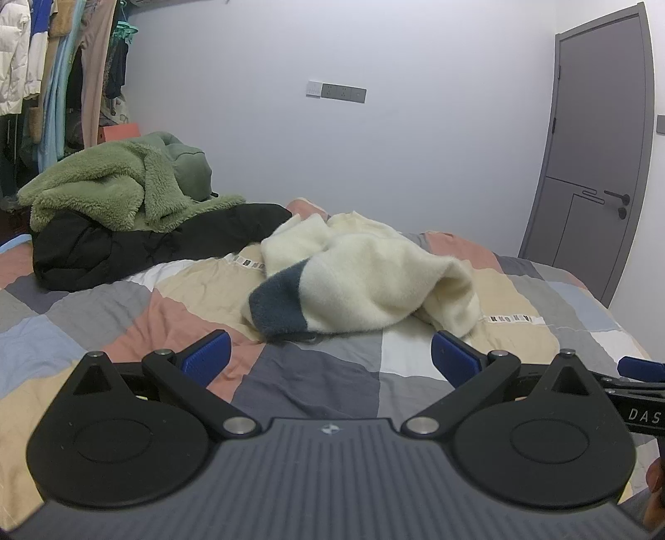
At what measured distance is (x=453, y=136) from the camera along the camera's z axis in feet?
5.459

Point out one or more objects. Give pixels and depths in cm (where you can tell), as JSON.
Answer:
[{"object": "patchwork bedspread", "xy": [125, 299], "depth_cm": 43.3}, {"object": "green fleece garment", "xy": [104, 186], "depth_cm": 52.3}, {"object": "crumpled cream fleece garment", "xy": [374, 273], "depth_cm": 46.3}, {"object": "grey door", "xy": [590, 165]}, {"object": "dark blue cuff", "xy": [279, 308], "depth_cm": 41.6}, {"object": "black coat", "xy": [146, 244], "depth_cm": 53.7}]

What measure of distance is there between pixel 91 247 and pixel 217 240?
0.274 meters

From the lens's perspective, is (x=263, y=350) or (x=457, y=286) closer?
(x=263, y=350)

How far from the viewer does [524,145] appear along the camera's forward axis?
1621 millimetres

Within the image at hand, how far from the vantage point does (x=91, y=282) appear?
17.05 inches

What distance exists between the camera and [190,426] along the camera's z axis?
5.5cm

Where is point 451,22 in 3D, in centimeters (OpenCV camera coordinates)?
(73.7, -149.1, 137.1)

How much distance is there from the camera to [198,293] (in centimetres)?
48.5

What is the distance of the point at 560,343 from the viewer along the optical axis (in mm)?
478

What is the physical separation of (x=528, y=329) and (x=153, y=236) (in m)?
0.786

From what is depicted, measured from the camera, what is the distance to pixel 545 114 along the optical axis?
151.5 centimetres

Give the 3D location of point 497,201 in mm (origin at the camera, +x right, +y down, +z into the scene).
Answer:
(1082, -404, 1781)

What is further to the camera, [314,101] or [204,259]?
[314,101]

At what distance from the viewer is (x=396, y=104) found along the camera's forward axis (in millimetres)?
1628

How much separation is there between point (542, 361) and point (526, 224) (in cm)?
174.9

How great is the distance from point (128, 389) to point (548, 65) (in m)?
2.428
